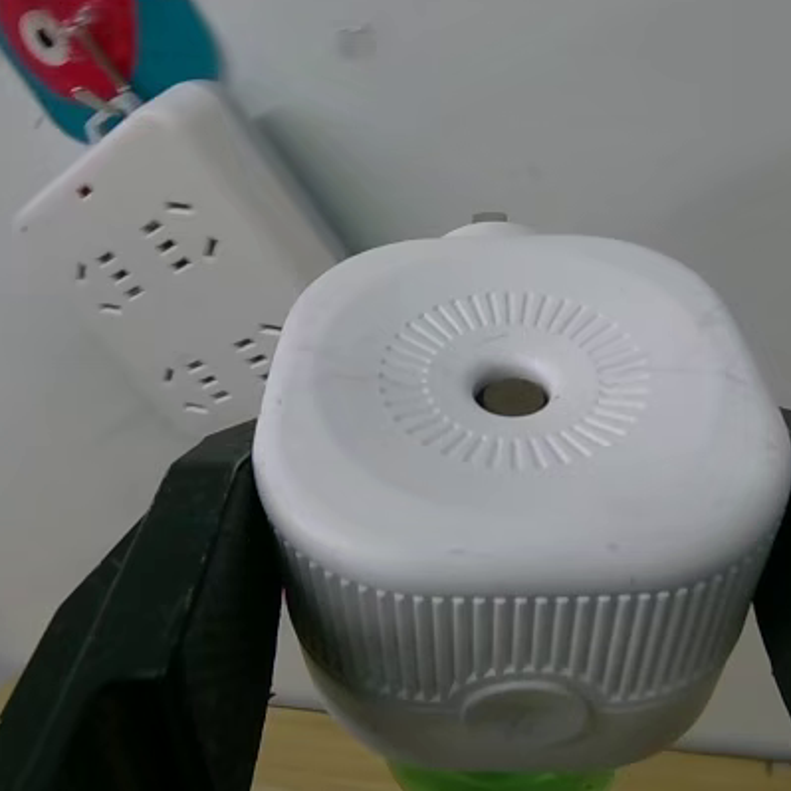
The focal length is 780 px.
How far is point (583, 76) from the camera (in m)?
0.197
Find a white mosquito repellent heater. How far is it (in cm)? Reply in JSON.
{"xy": [526, 458], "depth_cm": 7.6}
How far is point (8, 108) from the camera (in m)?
0.254
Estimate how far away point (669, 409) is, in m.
0.080
